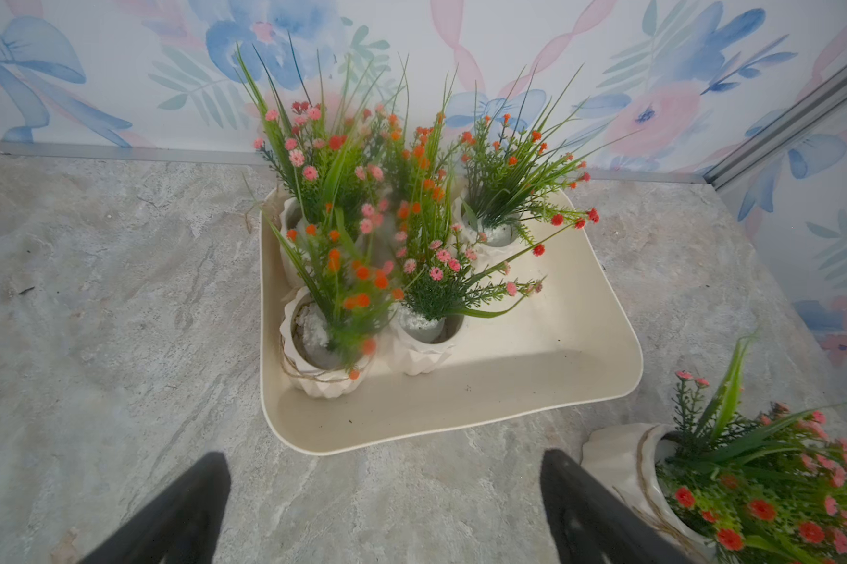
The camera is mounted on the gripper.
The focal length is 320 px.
### Is 55 centimeters more than the distance from the fingertips to the storage box at 529,382? Write 1 for yes and 0 for no.
1

